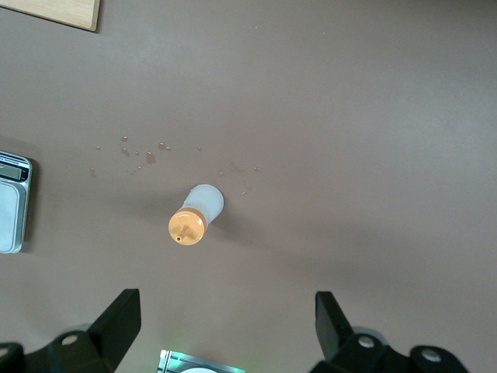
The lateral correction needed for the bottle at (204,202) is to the left.
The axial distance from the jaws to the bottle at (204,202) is 13.5 in.
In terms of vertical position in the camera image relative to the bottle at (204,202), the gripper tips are further down.
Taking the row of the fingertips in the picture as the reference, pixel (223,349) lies below it.
